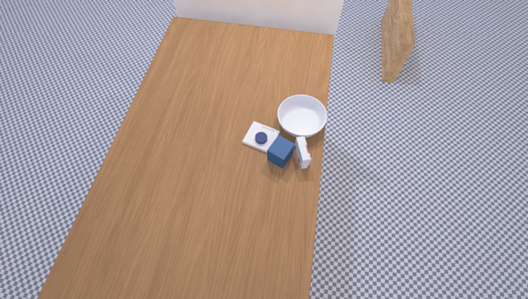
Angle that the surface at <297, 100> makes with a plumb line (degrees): 20
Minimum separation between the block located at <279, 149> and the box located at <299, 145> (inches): 0.4
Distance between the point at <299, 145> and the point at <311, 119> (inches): 5.2
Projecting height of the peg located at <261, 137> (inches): 0.4
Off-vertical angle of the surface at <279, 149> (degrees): 90
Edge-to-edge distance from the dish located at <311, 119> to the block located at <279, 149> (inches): 1.3
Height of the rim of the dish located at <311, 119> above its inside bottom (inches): 1.4
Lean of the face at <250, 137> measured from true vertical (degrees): 90
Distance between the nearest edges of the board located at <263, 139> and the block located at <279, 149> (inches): 0.2
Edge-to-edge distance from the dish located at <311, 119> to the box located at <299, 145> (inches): 0.4
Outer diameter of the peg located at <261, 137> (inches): 1.4
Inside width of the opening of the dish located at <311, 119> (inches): 5.2
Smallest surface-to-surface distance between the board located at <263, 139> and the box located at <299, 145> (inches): 2.2
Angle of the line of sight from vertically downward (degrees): 28
